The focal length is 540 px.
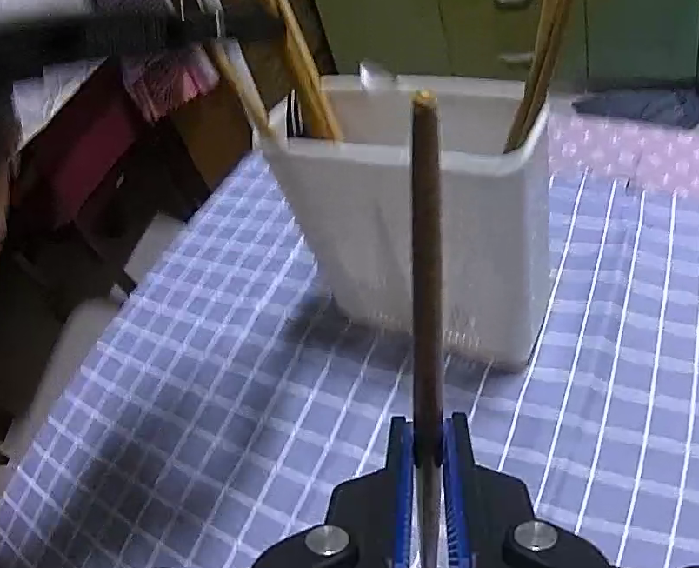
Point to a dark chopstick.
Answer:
[426,255]

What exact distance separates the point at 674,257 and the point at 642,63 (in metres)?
1.60

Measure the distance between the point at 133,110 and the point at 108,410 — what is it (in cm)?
128.3

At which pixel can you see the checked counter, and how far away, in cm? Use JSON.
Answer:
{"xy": [684, 385], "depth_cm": 26.9}

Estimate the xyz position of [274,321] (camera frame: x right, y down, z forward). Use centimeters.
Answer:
(-5.7, 2.8, 40.3)

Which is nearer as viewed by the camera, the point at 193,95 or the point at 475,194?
the point at 475,194

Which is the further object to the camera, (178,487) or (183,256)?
(183,256)

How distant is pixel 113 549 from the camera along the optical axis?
310 millimetres

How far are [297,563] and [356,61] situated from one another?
192.4 cm

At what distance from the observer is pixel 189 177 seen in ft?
5.54

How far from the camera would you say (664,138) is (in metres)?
0.41

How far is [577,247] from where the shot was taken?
361 millimetres

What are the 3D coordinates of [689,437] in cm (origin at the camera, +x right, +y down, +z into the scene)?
(18.9, 8.6, 24.8)

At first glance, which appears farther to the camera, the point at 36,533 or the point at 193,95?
the point at 193,95

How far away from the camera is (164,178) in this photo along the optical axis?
1800 mm

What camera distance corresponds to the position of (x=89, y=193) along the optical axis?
1.34m

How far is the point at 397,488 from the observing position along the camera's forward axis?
0.09m

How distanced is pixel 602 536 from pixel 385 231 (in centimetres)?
19.6

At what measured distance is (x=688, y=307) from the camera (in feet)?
0.99
